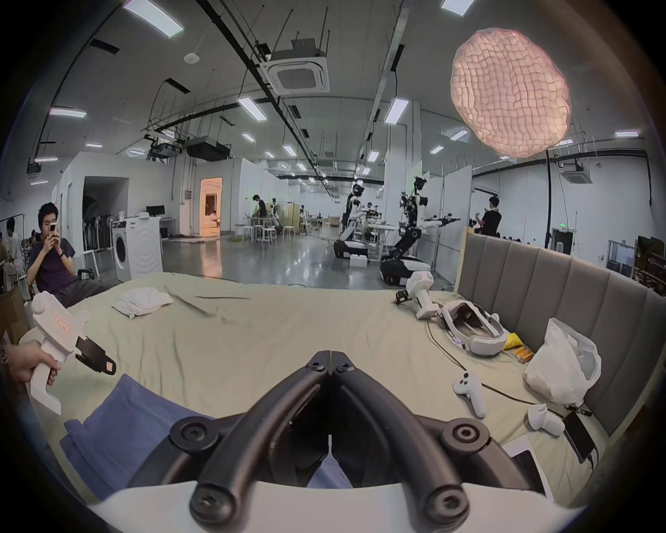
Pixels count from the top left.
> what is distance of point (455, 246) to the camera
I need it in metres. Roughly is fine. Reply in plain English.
The distance between the lens and point (455, 246) is 2.51 m.
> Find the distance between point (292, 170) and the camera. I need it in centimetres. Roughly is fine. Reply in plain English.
The camera is separated from point (292, 170) by 687 cm.
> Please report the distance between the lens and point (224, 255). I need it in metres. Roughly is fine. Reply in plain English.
Looking through the camera, point (224, 255) is about 3.69 m away.
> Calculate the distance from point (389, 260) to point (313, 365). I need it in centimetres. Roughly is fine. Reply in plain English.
Straight-line distance, point (389, 260) to point (313, 365): 257 cm.
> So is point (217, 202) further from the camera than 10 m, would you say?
No.
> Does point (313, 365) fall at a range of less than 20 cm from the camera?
Yes.
